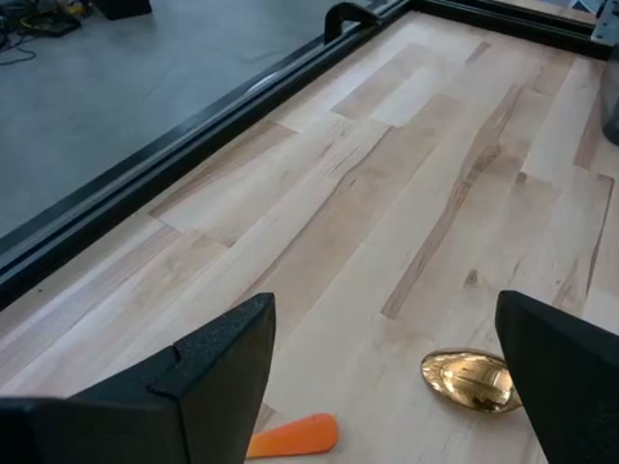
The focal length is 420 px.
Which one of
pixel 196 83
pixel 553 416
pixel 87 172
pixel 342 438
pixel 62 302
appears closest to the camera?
pixel 553 416

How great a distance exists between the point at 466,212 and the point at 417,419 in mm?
195

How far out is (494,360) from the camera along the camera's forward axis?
10.51 inches

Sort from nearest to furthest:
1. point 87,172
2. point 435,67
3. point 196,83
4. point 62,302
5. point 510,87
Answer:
point 62,302 < point 510,87 < point 435,67 < point 87,172 < point 196,83

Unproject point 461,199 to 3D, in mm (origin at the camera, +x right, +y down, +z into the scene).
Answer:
(143, -31, 382)

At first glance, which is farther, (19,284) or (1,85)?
(1,85)

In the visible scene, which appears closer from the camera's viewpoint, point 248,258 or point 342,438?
point 342,438

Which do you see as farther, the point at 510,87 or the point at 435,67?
the point at 435,67

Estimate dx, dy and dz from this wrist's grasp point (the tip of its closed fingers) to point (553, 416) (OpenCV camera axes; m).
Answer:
(0.028, 0.017, -0.030)

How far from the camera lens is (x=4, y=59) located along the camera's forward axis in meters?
2.602

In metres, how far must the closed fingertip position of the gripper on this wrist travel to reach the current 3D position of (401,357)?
0.190

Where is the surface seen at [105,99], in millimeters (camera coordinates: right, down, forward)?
(-1064, -694, 2297)

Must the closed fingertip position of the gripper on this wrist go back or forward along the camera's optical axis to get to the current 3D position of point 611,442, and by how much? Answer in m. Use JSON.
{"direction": "back", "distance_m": 0.046}

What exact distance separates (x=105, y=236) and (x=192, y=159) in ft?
0.356

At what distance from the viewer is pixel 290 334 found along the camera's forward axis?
0.297 metres

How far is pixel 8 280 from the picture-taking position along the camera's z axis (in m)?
0.326

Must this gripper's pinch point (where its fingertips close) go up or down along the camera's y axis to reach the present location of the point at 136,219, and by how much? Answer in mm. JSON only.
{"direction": "up", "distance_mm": 31}

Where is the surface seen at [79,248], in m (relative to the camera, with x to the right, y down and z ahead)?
(-0.185, 0.013, 0.355)

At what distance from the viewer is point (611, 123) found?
1.403 feet

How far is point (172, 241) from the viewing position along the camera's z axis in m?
0.359

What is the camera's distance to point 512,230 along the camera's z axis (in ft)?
1.163

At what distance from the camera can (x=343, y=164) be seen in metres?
0.421

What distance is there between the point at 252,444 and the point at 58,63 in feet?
9.589

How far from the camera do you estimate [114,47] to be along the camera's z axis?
2.684 metres

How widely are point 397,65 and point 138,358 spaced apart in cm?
47.1

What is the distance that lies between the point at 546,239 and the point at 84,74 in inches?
107.73

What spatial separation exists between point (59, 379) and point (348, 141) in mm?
324
